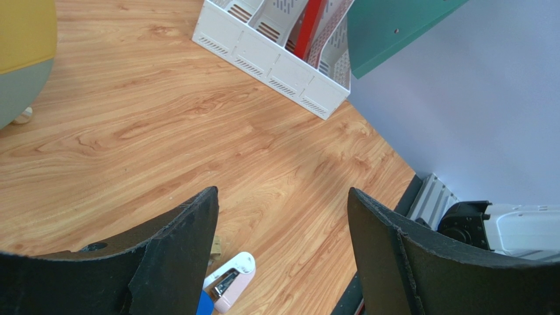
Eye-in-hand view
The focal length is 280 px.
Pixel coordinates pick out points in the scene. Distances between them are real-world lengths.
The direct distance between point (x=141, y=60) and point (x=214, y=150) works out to 200mm.
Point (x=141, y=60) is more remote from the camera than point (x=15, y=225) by 198mm.
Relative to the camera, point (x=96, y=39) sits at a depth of 442mm.
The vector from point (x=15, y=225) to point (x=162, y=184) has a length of 143mm.
